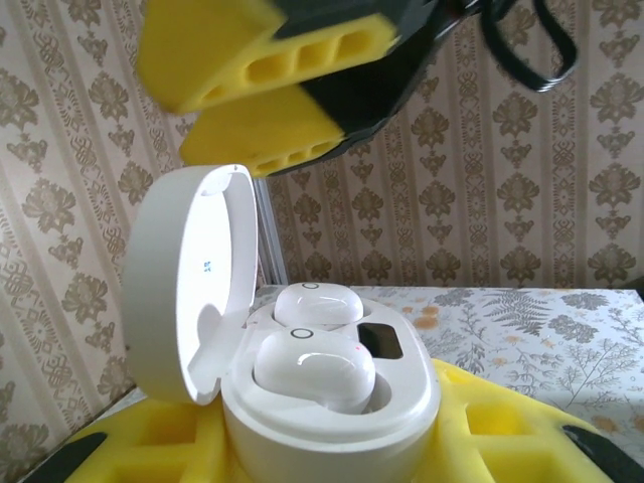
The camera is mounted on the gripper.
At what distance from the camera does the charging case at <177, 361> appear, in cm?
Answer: 5 centimeters
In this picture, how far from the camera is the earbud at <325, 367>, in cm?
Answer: 6 centimeters
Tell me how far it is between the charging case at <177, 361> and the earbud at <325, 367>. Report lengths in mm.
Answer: 23 millimeters
